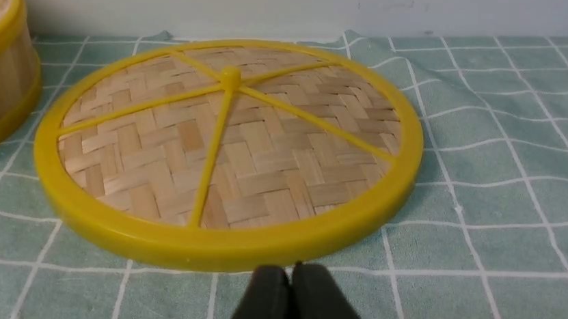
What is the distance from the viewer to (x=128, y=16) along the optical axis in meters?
0.556

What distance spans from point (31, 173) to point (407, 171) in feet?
0.725

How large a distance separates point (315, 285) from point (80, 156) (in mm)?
279

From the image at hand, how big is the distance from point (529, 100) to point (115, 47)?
1.117 ft

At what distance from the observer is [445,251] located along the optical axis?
12.42 inches

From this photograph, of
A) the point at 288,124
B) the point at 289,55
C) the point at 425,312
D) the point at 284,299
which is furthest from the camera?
the point at 289,55

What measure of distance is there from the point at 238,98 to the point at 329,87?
0.064 meters

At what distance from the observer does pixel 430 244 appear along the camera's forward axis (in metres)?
0.319

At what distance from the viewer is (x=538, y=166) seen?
1.217ft

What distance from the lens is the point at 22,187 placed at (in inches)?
14.10

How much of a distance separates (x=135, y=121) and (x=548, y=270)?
243mm

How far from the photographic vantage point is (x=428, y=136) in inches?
15.58

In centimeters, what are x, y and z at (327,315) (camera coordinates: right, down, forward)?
(0.7, 2.3, 9.4)

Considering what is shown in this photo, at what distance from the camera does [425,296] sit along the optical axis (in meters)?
0.292

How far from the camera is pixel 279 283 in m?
0.105

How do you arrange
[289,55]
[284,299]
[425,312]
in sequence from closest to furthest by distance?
[284,299], [425,312], [289,55]

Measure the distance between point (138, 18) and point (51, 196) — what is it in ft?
0.890

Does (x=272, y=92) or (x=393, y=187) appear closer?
(x=393, y=187)

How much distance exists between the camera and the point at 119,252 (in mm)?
312

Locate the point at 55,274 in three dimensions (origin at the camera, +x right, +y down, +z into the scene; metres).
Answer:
(-0.112, 0.057, 0.303)

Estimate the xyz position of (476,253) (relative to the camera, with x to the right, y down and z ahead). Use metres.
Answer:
(0.096, 0.047, 0.314)

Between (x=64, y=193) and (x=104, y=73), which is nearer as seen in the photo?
(x=64, y=193)
